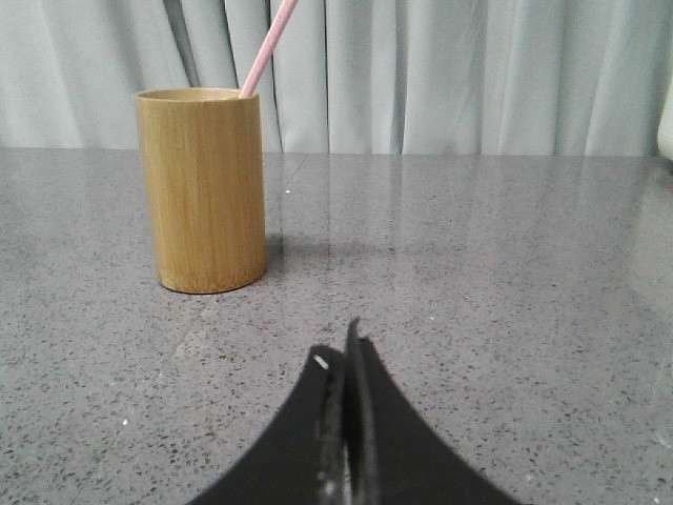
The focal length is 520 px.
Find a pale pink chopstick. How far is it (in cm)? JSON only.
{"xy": [266, 47], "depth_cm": 32.9}
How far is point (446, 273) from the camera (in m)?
0.386
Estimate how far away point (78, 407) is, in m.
0.253
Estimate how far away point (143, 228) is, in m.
0.481
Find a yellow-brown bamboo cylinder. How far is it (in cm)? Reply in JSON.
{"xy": [201, 188], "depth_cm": 33.1}
